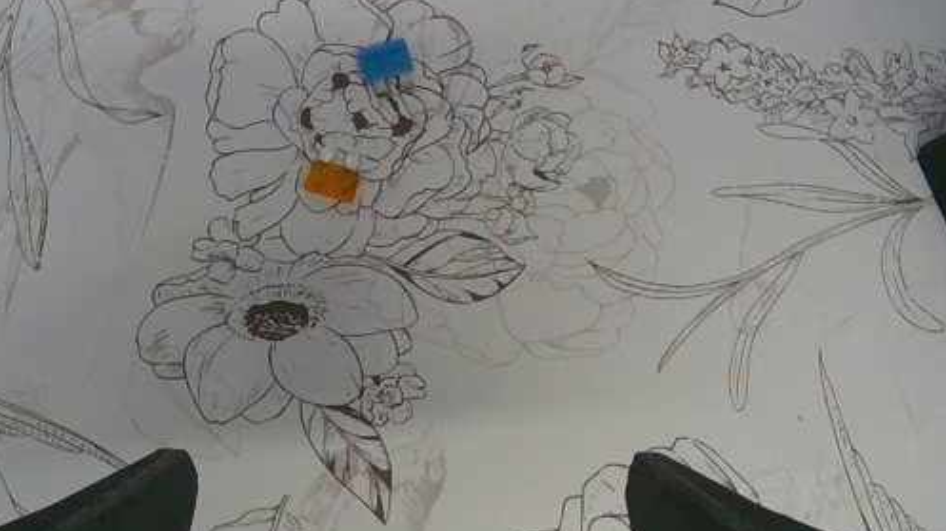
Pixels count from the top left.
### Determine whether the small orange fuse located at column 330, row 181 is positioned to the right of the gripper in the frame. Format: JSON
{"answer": false}

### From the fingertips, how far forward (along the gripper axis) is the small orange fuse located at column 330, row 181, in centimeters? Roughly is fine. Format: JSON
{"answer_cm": 15}

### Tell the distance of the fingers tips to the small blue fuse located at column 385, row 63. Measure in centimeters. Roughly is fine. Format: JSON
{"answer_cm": 19}

